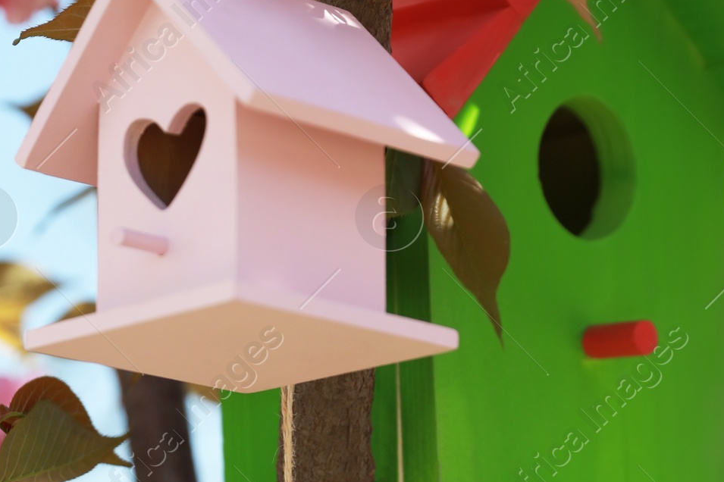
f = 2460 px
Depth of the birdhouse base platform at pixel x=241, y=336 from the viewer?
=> 53.1 cm
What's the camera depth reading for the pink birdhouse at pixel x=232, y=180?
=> 52.3 cm
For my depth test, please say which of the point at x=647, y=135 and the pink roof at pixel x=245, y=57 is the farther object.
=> The point at x=647, y=135
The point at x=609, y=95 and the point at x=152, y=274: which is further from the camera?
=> The point at x=609, y=95
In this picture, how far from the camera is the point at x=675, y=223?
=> 74.0 cm
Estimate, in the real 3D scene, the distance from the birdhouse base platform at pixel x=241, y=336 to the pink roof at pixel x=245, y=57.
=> 6.1 cm
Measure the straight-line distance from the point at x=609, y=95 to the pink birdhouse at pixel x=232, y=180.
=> 22.8 cm
